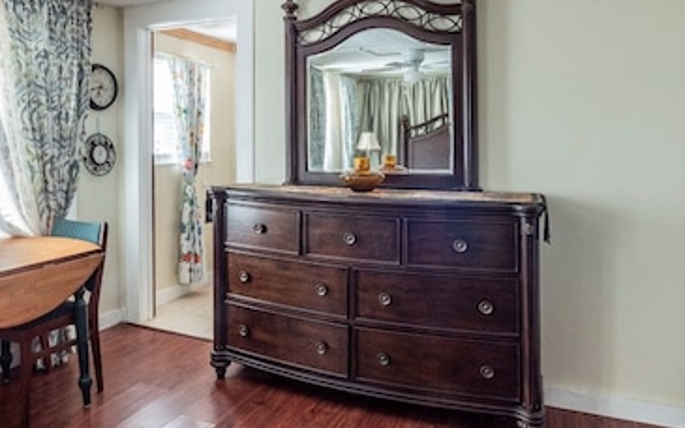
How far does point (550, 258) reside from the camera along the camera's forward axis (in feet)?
10.0

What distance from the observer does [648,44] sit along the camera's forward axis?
113 inches

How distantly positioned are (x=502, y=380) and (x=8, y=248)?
2.42 meters

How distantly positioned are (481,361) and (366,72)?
158 cm

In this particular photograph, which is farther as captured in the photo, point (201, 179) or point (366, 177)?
point (201, 179)

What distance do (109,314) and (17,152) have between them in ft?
4.58

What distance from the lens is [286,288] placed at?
3.03 meters

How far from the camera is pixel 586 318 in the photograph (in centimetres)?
305

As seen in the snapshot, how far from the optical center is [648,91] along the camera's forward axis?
2.89 m

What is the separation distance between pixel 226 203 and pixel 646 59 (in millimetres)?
2065

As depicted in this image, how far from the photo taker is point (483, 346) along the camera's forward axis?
272cm

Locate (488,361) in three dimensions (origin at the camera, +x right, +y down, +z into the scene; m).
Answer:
(0.62, 0.64, 2.72)

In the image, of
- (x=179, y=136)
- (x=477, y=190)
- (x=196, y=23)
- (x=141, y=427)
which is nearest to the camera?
(x=141, y=427)

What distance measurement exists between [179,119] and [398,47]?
2.26 m

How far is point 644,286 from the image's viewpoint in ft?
9.70

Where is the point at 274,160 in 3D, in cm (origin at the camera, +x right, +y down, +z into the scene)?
(-41, -32, 360)

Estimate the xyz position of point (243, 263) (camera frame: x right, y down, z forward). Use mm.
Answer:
(-531, 263, 3156)

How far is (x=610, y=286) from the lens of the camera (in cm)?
300

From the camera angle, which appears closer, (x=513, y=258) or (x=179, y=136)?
(x=513, y=258)

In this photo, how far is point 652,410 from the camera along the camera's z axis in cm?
296

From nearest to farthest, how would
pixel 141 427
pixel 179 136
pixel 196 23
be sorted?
pixel 141 427, pixel 196 23, pixel 179 136

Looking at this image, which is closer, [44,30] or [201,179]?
[44,30]

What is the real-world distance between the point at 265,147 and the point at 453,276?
1.45 metres
